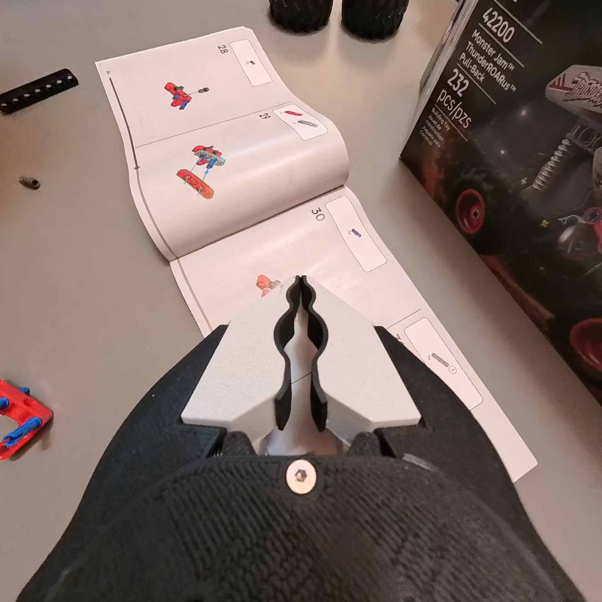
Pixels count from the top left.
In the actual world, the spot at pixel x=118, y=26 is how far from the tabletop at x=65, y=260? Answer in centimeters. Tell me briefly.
Looks like 21.5 centimeters.
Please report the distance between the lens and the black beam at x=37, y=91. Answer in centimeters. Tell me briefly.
Somewhere near 18.2 centimeters.
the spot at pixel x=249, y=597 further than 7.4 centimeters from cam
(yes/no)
No.
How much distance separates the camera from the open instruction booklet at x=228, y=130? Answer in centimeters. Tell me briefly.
The depth is 17.3 centimeters.
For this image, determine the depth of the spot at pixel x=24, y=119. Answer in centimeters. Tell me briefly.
18.1 centimeters.
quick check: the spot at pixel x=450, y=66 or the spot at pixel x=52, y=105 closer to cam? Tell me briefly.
The spot at pixel x=450, y=66 is the nearer one.
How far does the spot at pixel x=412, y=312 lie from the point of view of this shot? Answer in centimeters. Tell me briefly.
Maybe 15.4 centimeters.
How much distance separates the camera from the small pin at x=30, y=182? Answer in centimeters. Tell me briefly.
It's about 16.3 centimeters away.
